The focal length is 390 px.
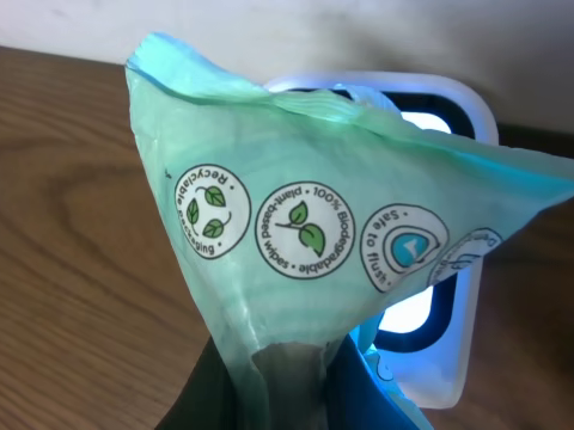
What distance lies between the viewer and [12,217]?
0.840 ft

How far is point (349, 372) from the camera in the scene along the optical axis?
0.068 metres

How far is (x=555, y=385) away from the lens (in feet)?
0.576

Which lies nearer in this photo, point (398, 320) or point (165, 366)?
point (398, 320)

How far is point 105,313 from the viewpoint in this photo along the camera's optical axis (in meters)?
0.223

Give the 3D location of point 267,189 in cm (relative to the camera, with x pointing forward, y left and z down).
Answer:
(7.5, 0.4, -0.5)

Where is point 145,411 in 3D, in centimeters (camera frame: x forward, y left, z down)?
(20.2, 7.6, 10.5)

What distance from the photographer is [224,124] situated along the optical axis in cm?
8.0

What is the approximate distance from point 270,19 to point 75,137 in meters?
0.167

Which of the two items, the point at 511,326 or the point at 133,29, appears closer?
the point at 511,326

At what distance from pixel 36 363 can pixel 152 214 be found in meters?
0.111

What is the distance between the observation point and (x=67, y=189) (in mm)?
255

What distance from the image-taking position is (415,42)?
0.177 metres

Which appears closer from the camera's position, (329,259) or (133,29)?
(329,259)

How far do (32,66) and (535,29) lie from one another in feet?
1.108

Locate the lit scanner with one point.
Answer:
(470, 120)

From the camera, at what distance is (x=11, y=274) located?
0.242 metres
